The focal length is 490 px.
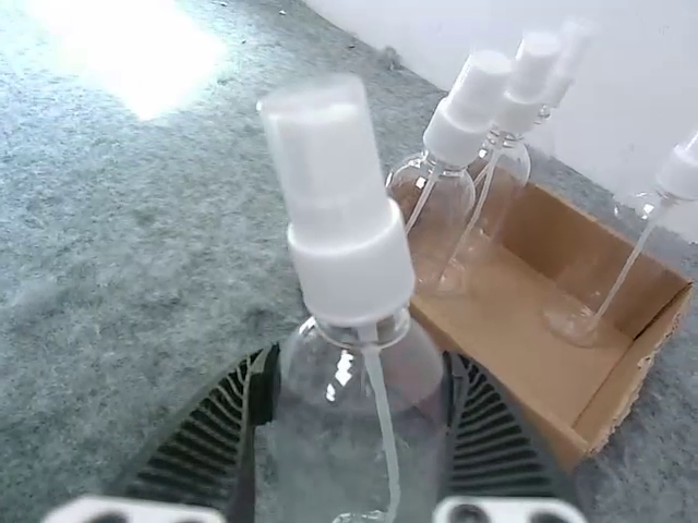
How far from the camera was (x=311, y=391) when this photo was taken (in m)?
0.112

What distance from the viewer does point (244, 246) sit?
0.294 m

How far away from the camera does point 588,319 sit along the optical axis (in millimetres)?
312

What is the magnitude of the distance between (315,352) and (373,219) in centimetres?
3.8

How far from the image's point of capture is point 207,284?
10.50 inches

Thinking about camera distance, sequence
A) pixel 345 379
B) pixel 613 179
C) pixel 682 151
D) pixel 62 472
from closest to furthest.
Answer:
pixel 345 379 → pixel 62 472 → pixel 682 151 → pixel 613 179

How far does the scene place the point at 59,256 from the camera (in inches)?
10.17

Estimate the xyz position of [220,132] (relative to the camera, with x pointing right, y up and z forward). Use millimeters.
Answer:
(-107, 101, 381)

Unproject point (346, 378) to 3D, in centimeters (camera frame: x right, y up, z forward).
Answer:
(-0.3, -2.5, 10.8)

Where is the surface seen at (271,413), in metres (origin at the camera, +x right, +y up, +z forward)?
(-0.022, -0.037, 0.120)

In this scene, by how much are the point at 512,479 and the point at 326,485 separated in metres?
0.052

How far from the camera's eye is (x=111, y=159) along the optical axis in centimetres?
32.7

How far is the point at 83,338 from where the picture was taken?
0.227m

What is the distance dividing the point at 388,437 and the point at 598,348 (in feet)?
0.765

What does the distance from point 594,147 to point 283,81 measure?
29.9cm

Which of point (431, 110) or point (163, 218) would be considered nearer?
point (163, 218)

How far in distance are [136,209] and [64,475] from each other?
6.34 inches

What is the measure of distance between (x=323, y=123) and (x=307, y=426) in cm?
7.2

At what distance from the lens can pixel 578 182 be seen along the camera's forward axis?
18.13 inches

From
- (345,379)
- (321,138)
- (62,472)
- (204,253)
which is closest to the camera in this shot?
(321,138)

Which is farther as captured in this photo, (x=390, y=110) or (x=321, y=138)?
(x=390, y=110)

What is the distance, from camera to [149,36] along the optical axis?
478 mm

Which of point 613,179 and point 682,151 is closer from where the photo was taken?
point 682,151
